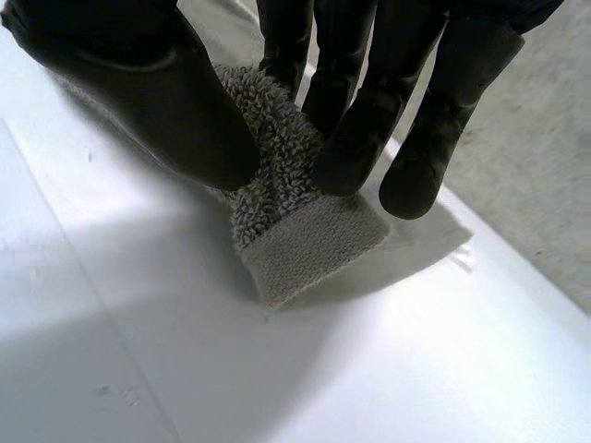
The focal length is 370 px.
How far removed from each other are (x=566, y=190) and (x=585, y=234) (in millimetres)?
62

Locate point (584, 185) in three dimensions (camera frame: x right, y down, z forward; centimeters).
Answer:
(37.8, -4.2, 46.5)

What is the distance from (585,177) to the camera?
463mm

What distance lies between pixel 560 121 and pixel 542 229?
0.145 m

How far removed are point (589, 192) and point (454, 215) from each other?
171 mm

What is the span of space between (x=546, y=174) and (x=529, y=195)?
3.3cm

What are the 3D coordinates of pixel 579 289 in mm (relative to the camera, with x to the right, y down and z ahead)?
(382, 94, 480)

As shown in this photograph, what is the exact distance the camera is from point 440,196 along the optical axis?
1.722 feet

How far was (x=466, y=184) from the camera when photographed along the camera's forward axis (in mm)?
545

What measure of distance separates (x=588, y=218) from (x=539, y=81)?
0.190 m

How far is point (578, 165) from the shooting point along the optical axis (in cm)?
46.6

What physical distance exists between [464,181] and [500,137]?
7.7 cm

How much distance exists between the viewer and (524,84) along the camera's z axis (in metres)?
0.488

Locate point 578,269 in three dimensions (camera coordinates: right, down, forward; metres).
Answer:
(0.380, 0.067, 0.478)

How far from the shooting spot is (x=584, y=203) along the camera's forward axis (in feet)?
1.530

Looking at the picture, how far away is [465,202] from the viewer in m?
0.548

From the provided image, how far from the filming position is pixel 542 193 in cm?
49.2

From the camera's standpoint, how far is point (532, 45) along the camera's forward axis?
47.9cm
